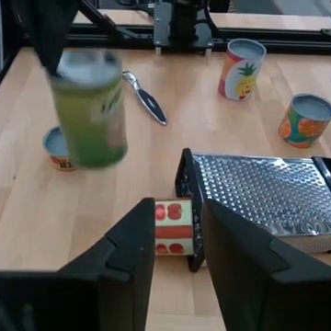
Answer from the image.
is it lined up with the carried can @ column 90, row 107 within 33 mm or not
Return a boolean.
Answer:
false
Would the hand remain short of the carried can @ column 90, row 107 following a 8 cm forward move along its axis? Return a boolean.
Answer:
true
